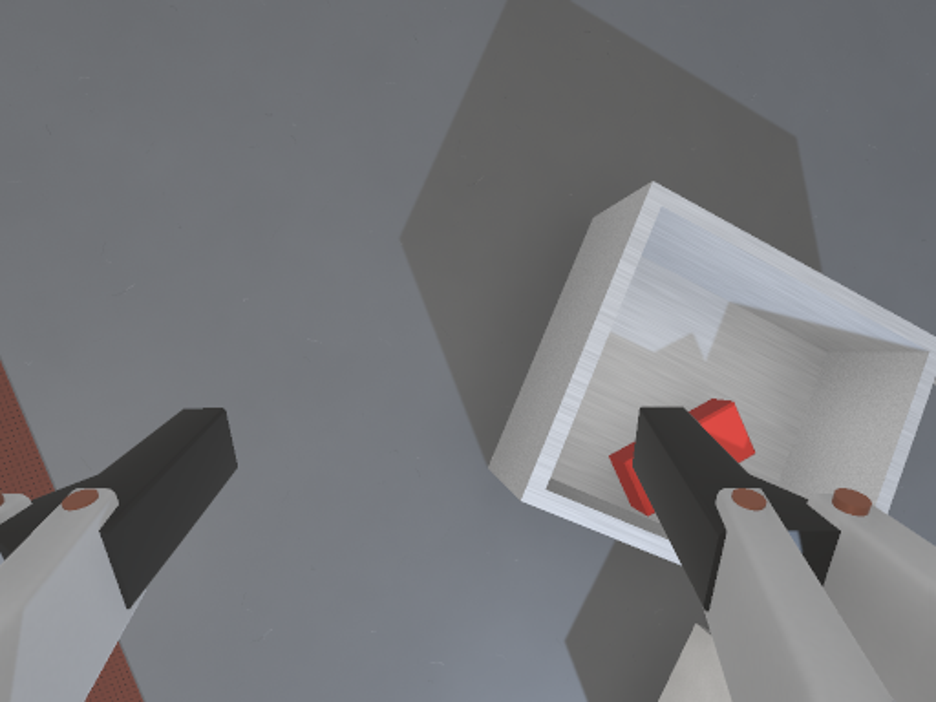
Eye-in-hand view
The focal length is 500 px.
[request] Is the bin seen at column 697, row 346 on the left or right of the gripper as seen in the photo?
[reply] right
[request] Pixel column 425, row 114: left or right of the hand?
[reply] left
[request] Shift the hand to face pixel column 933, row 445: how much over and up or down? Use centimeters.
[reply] right: 26.6 centimeters; down: 9.3 centimeters
